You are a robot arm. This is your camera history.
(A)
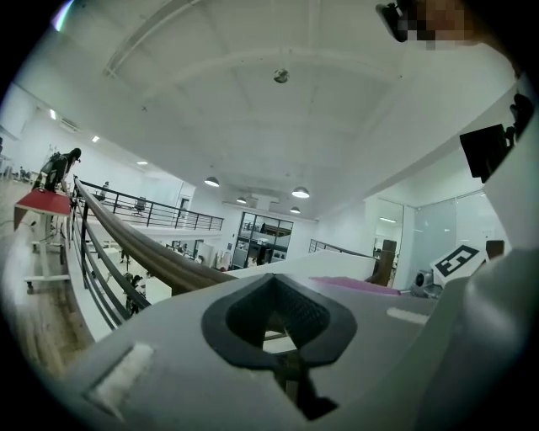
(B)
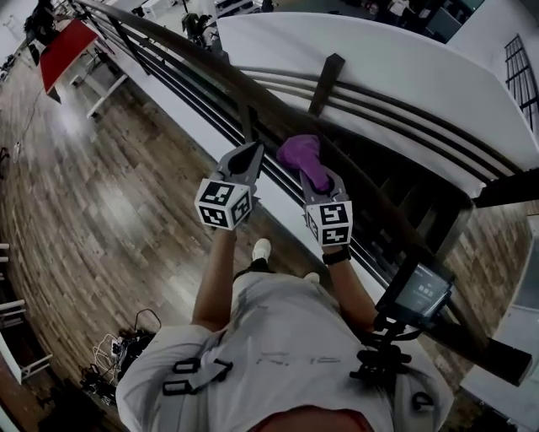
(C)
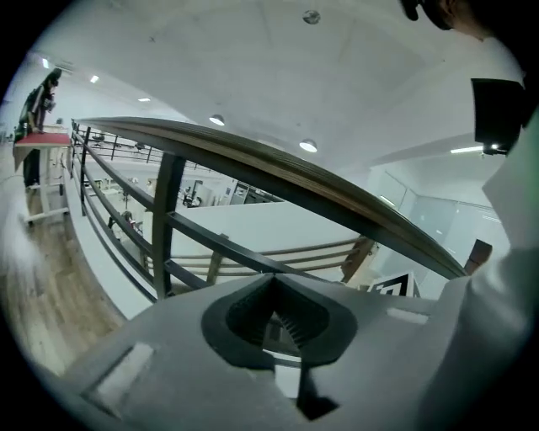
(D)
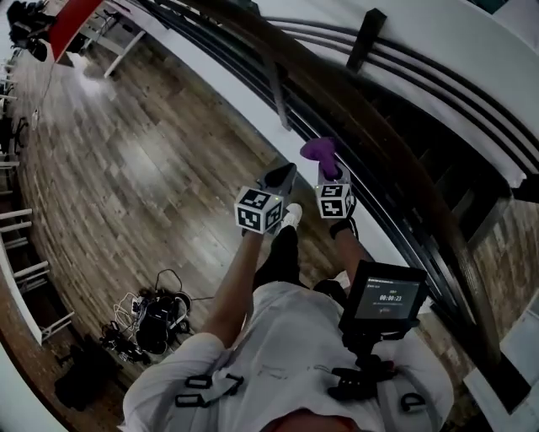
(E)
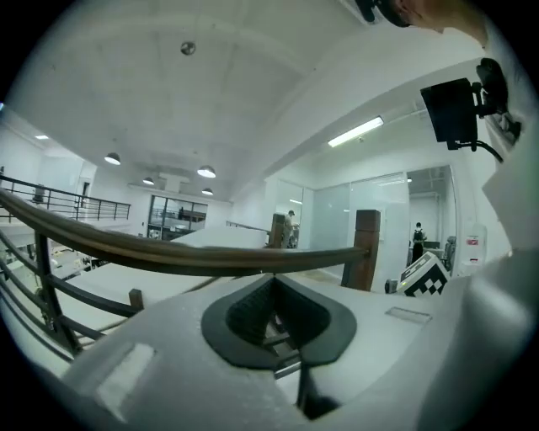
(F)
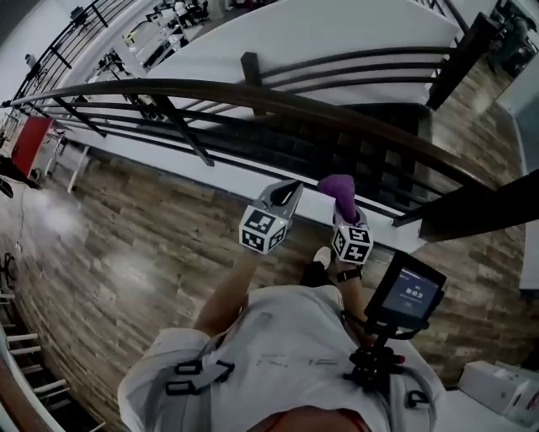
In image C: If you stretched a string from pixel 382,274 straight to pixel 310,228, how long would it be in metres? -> Roughly 2.96 m.
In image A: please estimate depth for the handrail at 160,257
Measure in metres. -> The handrail at 160,257 sits about 0.24 m away.
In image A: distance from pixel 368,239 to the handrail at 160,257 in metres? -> Around 3.18 m.
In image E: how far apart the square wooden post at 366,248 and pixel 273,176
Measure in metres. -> Roughly 2.77 m in a straight line.
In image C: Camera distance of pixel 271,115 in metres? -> Maybe 4.09 m.
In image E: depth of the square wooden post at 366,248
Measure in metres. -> Close to 0.73 m.
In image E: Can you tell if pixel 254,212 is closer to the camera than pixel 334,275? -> no
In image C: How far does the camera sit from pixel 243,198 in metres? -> Its depth is about 8.07 m.
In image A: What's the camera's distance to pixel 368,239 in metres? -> It's roughly 2.31 m from the lens.
